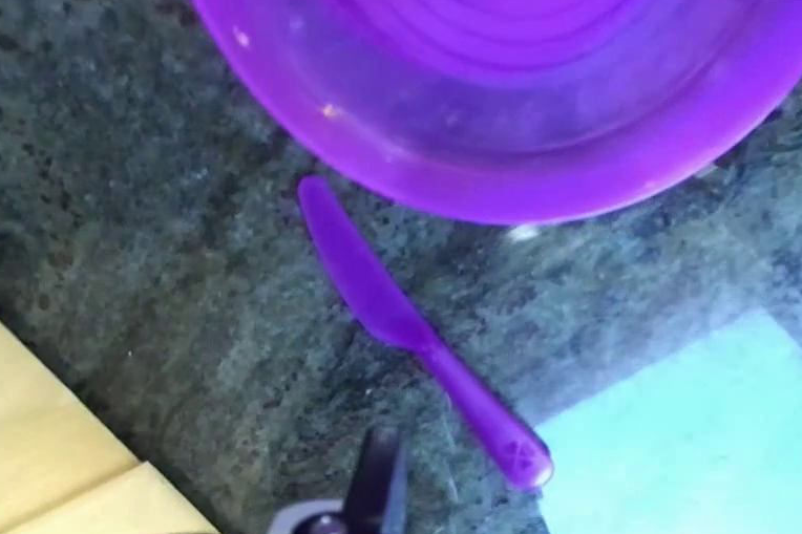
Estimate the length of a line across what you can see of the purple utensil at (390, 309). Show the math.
True size: about 16.7 cm
Edges: (298, 199), (539, 488)
Size in the image = sqrt((539 - 298)^2 + (488 - 199)^2) = 376 px
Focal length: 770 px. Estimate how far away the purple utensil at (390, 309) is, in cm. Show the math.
Distance = focal length * true size / size in the image = 770 * 16.7 / 376 = 34.2 cm
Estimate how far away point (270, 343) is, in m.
0.321
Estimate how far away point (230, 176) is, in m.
0.287
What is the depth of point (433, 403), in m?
0.341
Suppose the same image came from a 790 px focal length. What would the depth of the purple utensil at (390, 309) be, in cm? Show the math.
Distance = focal length * true size / size in the image = 790 * 16.7 / 376 = 35.1 cm
